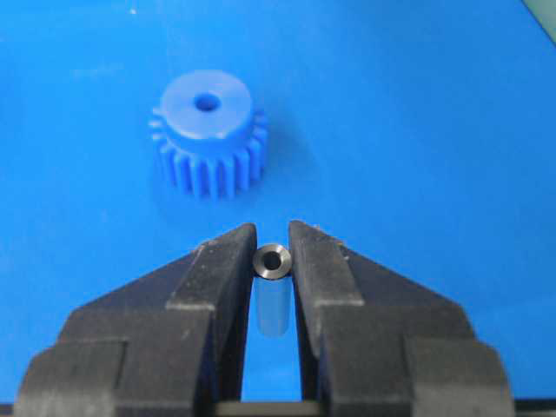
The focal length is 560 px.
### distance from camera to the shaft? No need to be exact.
5 inches

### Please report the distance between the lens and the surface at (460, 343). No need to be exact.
3 inches

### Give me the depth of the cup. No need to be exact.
Not visible

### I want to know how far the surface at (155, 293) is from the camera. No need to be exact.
3 inches

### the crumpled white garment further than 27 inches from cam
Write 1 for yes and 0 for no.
Not in view

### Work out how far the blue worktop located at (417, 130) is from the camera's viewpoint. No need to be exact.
14 inches

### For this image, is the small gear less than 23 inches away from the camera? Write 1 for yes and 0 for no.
1

